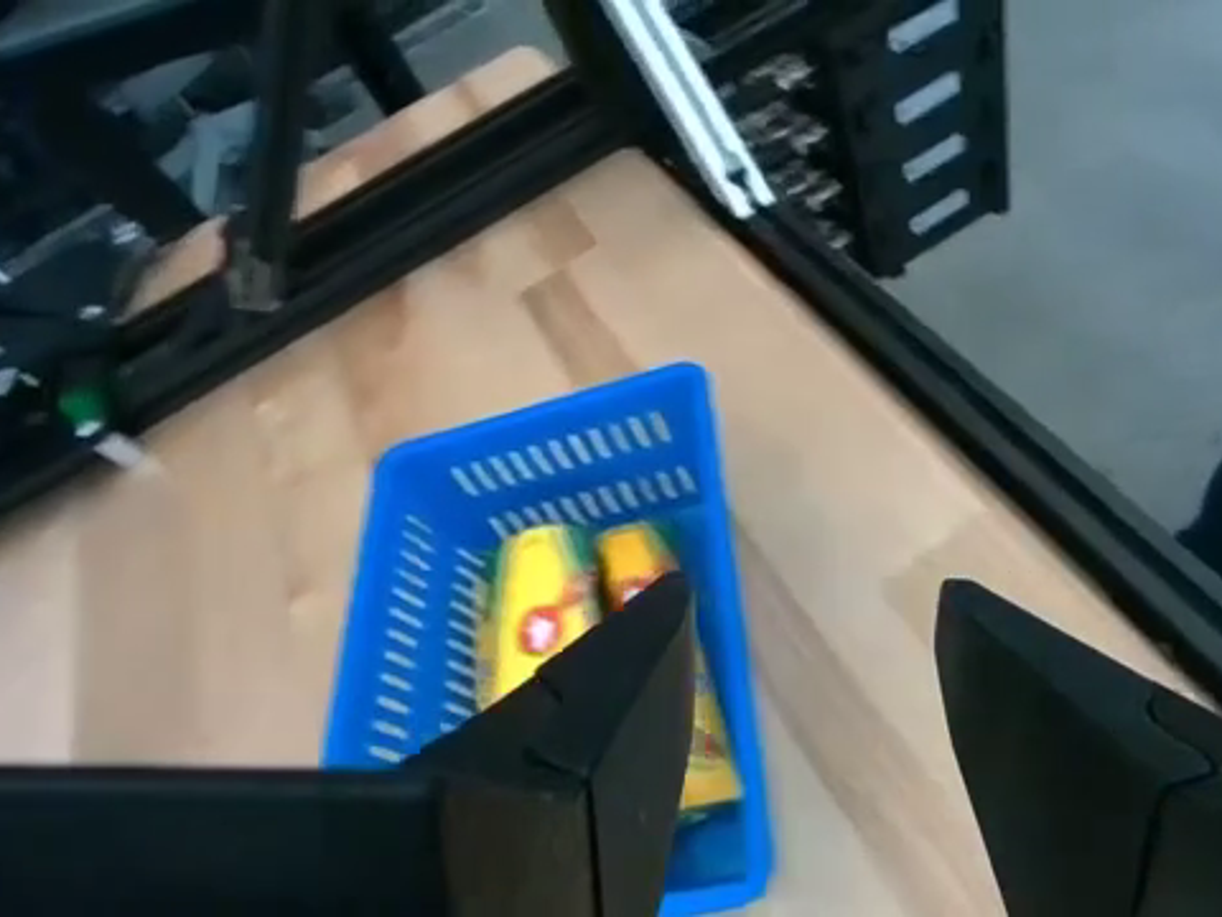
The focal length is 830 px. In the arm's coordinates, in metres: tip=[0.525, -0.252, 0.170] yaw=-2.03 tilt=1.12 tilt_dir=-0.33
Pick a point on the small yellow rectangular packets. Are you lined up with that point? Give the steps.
Small yellow rectangular packets: at (535, 607)
Spot straight below the gripper: (921, 898)
Gap right in the image ≈ -0.096 m
Gap up in the image ≈ 0.075 m
Image right, in the arm's axes = (cos(yaw), sin(yaw)) = (cos(-2.03), sin(-2.03)) = (-0.443, -0.896)
Image up, in the arm's axes = (-sin(yaw), cos(yaw)) = (0.896, -0.443)
Move = gap right · image right + gap up · image up = -0.096 · (-0.443, -0.896) + 0.075 · (0.896, -0.443) = (0.110, 0.053) m
New position = tip + move = (0.525, -0.252) + (0.110, 0.053) = (0.635, -0.199) m
Length of the move = √(0.110² + 0.053²) = 0.122 m
Lined up (within 0.02 m)? 0.122 ≥ 0.02, so no
